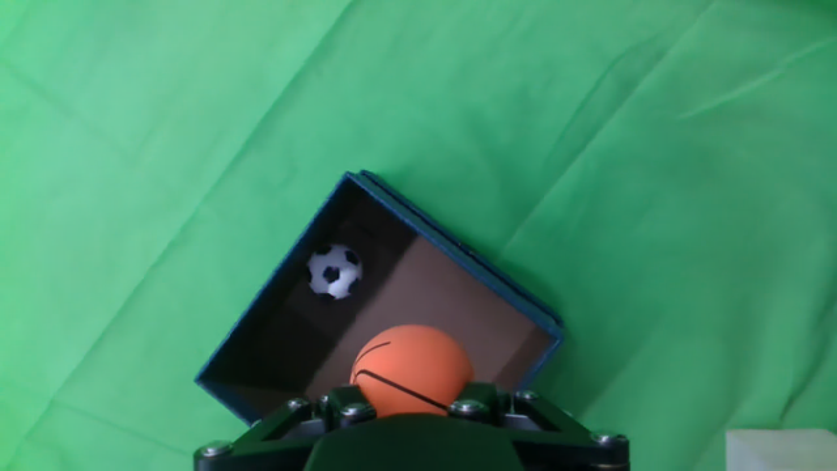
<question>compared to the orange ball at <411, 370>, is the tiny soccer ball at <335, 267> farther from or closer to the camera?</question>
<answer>Farther.</answer>
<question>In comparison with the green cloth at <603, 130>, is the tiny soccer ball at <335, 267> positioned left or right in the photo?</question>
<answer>Left.</answer>
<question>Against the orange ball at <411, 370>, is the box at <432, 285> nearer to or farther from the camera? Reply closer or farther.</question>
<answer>Farther.</answer>
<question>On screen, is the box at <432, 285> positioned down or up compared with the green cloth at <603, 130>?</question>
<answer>Down.</answer>
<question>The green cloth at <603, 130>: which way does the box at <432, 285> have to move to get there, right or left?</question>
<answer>Right.</answer>
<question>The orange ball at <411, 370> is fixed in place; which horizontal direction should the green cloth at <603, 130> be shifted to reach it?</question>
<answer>Left.</answer>
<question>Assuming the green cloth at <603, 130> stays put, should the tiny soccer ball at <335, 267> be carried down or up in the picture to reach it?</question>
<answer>Up.</answer>
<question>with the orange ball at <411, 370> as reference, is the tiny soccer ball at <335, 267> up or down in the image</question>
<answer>Up.</answer>
